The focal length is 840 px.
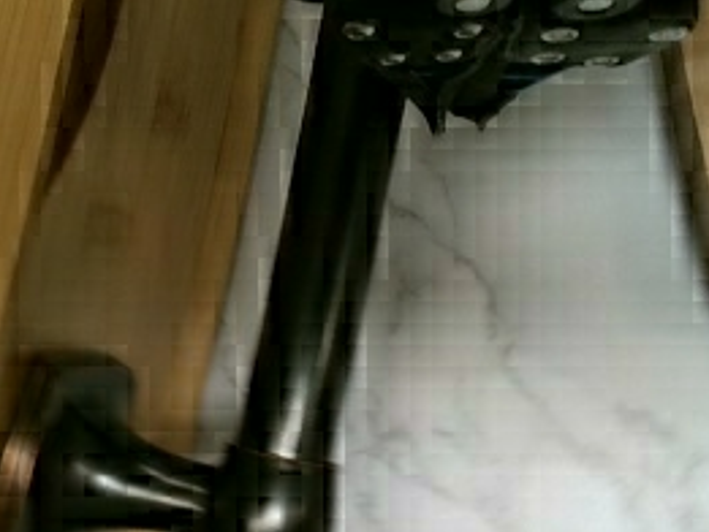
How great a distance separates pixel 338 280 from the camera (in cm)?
14.6

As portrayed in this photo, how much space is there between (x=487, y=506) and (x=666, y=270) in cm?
8.3

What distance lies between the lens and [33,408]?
0.470 feet

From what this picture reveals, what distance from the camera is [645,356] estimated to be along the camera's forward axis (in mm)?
242

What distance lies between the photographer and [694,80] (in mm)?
232

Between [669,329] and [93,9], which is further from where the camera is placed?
[669,329]

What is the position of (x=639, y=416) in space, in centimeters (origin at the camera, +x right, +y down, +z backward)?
(7.8, 4.2, -24.0)

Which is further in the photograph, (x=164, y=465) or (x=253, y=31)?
(x=253, y=31)

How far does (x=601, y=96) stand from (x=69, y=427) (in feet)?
0.587

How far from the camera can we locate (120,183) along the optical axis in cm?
17.0

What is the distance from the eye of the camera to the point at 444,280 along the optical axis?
25.1 cm

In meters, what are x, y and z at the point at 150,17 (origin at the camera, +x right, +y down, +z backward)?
(-0.042, -0.051, -0.170)

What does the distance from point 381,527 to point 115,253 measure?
12.1 centimetres

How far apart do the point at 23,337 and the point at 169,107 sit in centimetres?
7.3

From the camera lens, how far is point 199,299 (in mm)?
239

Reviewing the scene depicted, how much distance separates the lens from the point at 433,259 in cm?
25.3

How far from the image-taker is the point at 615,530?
236 millimetres

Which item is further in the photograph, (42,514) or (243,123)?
(243,123)

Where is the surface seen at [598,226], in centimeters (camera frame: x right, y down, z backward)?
(7.0, -1.1, -24.7)

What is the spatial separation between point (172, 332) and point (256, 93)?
0.079 meters

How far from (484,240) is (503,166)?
2.3 centimetres
